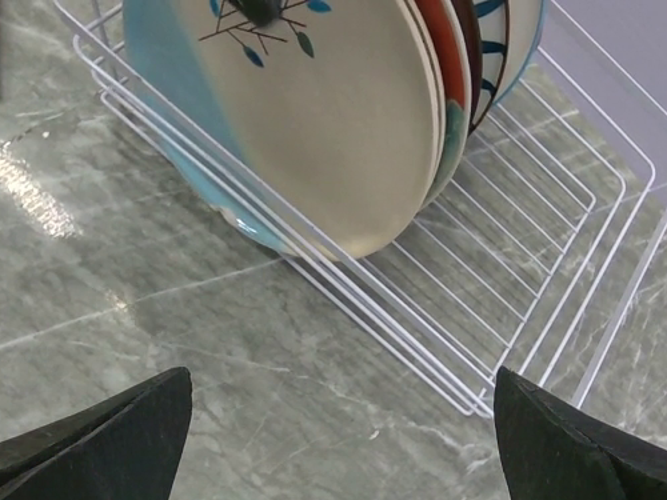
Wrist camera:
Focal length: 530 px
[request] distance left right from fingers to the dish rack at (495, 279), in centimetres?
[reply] right: 12.9
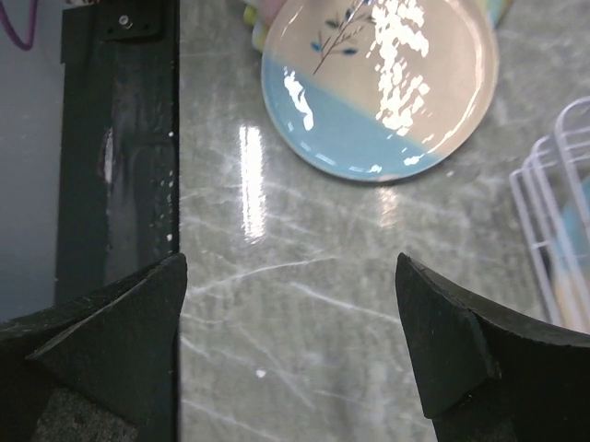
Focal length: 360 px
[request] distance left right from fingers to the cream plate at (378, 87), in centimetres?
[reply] right: 7.3
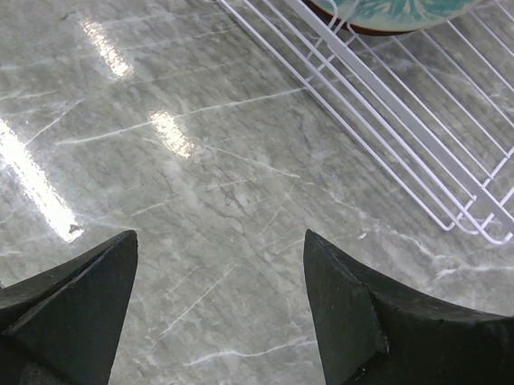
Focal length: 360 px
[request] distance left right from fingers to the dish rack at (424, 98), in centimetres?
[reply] right: 20.5
